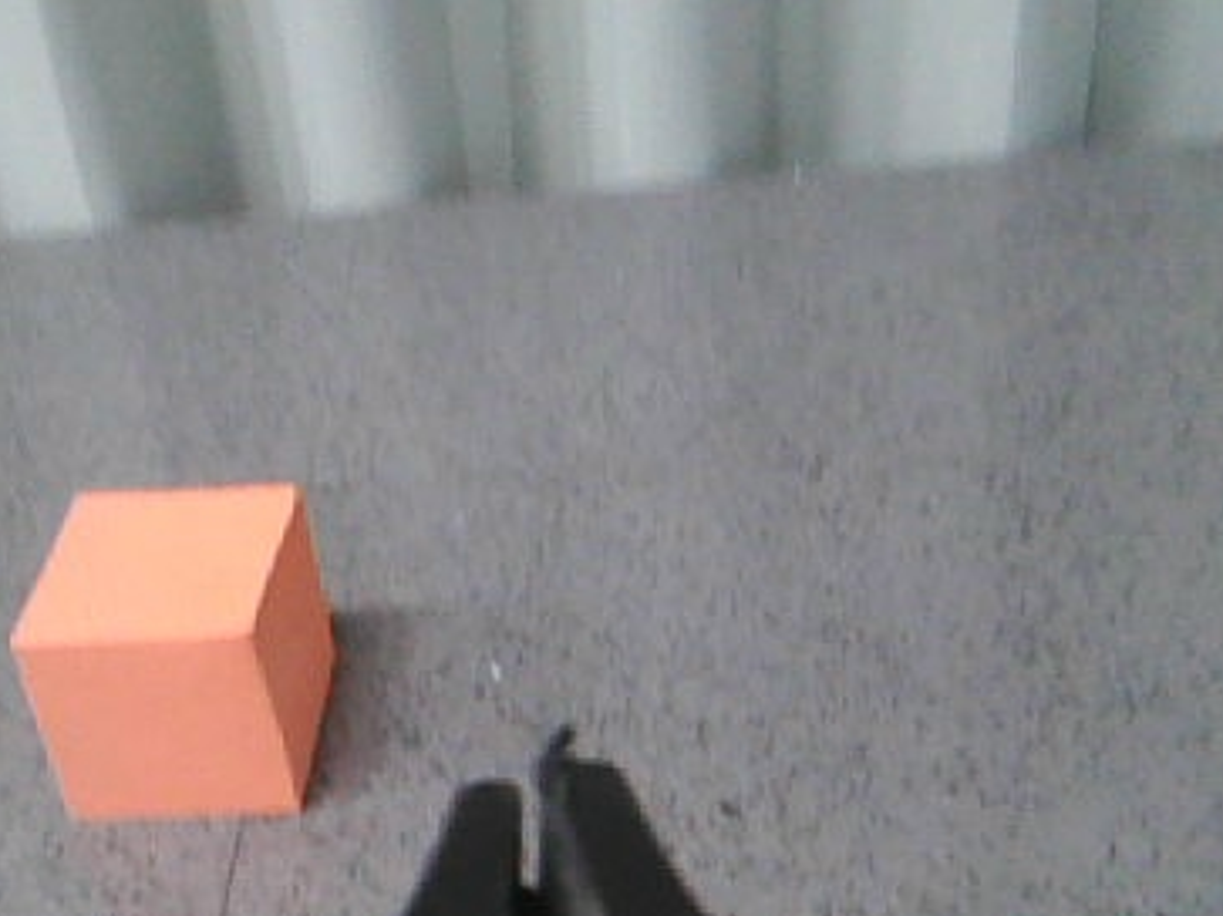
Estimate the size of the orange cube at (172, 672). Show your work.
Physical size ≈ 8.3 cm
Edges: (165, 493), (179, 812)
Size in the image = √((179 − 165)² + (812 − 493)²) = 319 px
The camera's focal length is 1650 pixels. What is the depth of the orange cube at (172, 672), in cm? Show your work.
Distance = focal length × physical size ÷ size in the image = 1650 × 8.3 ÷ 319 = 42.9 cm
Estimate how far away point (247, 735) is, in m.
0.414
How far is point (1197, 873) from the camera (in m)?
0.390
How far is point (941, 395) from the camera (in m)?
0.562
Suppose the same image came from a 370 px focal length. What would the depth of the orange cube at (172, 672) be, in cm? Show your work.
Distance = focal length × physical size ÷ size in the image = 370 × 8.3 ÷ 319 = 9.6 cm
